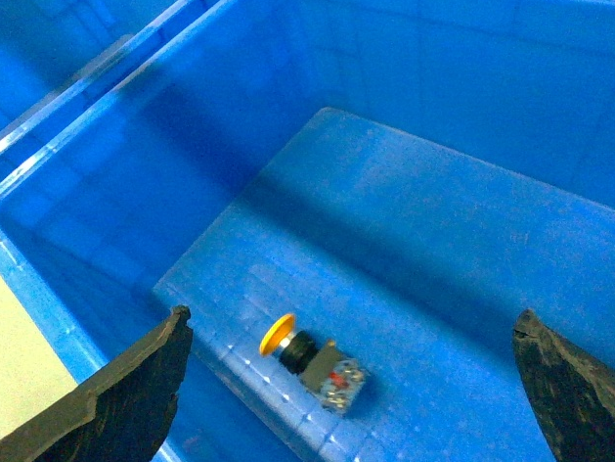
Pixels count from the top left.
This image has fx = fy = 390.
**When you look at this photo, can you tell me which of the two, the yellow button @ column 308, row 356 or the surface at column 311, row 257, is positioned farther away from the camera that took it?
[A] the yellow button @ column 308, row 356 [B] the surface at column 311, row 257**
B

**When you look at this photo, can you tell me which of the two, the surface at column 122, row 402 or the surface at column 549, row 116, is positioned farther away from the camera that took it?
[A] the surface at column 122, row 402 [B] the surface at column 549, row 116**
B

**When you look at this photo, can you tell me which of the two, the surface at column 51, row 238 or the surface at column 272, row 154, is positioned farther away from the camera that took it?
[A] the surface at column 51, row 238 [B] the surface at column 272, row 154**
B

